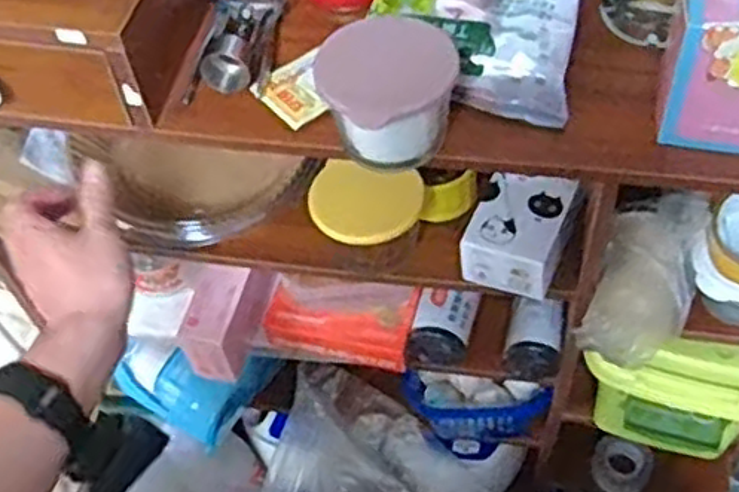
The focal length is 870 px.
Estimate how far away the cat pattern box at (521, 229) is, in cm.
72.1
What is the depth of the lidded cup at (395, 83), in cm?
58.6
